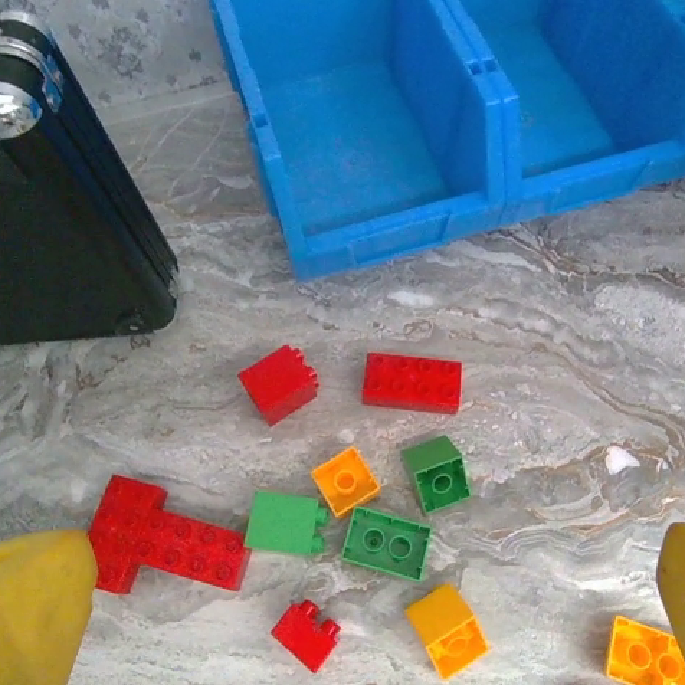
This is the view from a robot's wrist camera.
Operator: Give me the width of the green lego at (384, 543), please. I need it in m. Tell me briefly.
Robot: 0.032 meters wide.
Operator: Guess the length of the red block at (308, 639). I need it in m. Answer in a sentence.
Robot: I make the red block at (308, 639) about 0.031 meters.
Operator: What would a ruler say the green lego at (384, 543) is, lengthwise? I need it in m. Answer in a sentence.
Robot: It comes to about 0.048 meters.
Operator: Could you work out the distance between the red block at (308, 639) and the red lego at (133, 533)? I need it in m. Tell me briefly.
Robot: About 0.122 meters.
